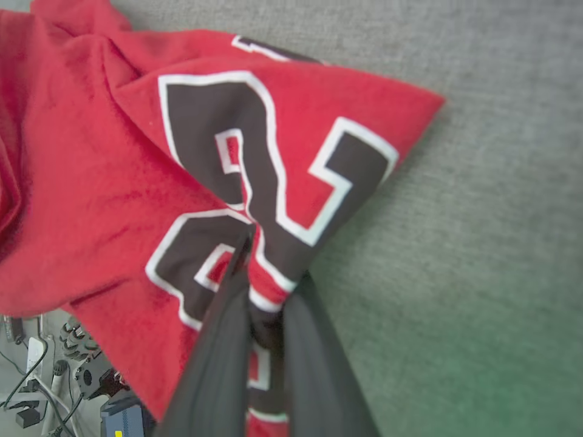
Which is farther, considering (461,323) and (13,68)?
(13,68)

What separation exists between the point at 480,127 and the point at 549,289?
4.2cm

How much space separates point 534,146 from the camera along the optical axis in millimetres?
74

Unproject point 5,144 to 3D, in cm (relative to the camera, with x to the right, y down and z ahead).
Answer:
(-14.7, -3.8, 13.6)

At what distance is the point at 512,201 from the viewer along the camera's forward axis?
0.248ft

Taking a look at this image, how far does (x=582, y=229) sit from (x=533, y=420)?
48 millimetres

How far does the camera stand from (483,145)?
0.255 feet

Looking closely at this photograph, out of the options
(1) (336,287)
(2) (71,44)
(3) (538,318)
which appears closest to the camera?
(3) (538,318)

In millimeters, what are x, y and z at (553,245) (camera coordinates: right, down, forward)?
(61, 6, 72)

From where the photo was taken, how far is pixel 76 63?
0.13 metres

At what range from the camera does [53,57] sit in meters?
0.13

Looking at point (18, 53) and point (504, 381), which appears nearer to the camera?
point (504, 381)

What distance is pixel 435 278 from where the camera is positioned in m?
0.08

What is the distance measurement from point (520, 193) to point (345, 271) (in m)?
0.05

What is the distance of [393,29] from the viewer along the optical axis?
8.6cm

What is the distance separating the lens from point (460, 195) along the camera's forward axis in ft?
0.26

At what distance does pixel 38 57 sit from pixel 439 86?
0.18 metres

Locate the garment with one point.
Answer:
(78,182)
